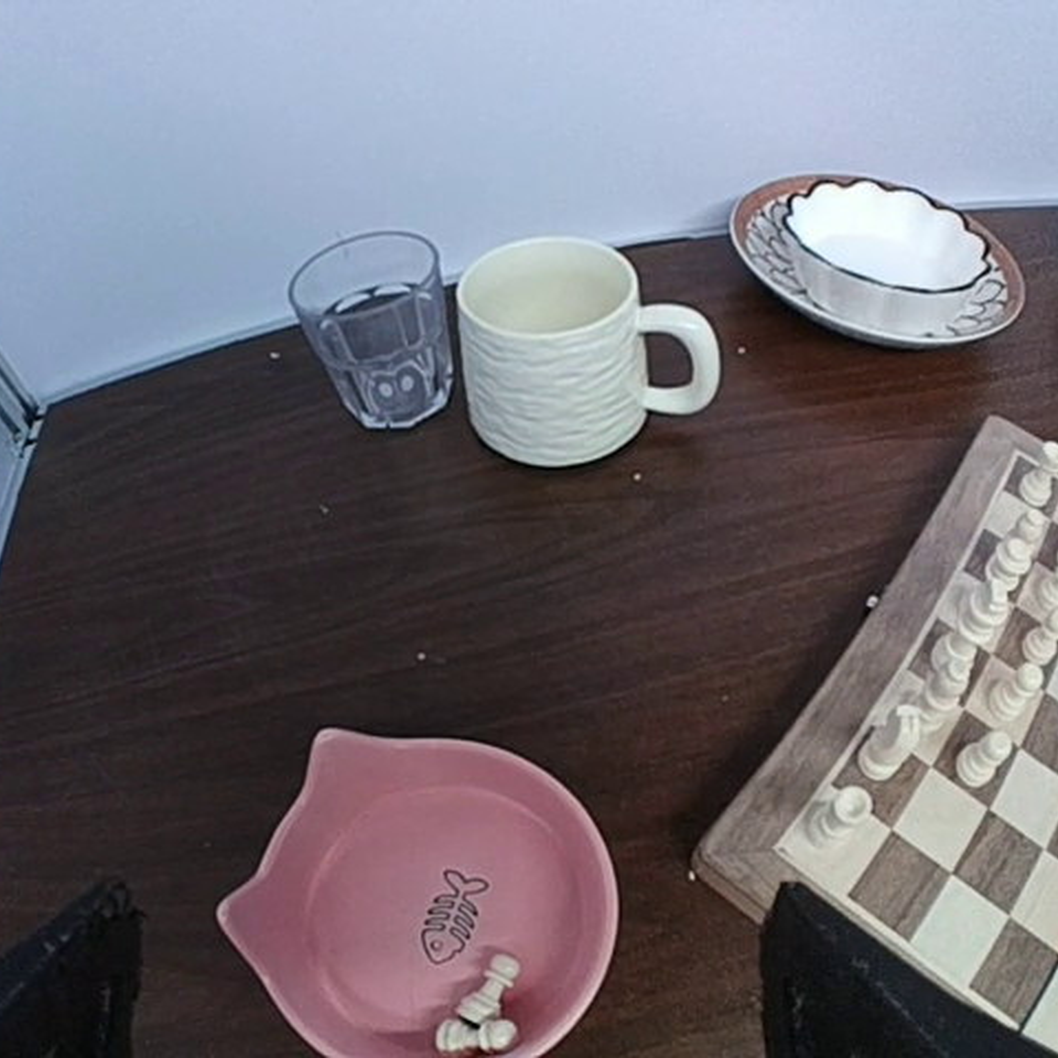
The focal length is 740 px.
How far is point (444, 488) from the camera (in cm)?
39.4
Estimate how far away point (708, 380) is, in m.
0.349
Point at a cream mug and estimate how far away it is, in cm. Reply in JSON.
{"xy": [569, 358], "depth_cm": 33.0}
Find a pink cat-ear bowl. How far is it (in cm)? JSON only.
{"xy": [422, 858], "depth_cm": 27.1}
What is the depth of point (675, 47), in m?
0.406
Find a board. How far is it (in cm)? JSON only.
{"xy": [995, 882], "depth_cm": 20.0}
